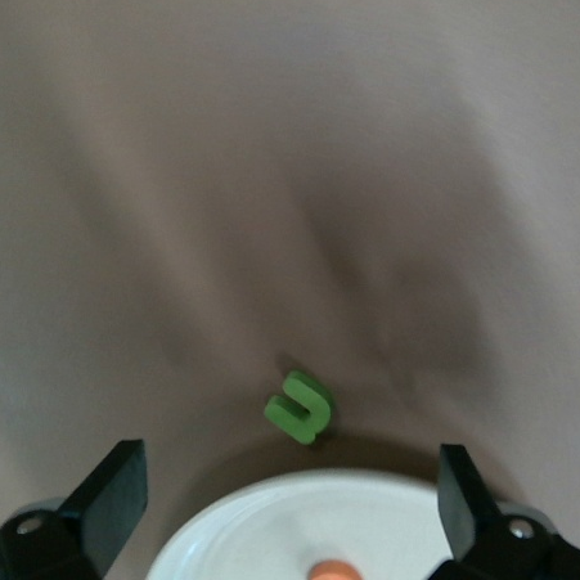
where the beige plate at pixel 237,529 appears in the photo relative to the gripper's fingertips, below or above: below
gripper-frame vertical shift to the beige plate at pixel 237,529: 59 millimetres down
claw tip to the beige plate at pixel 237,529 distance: 82 millimetres
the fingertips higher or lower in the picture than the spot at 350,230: lower
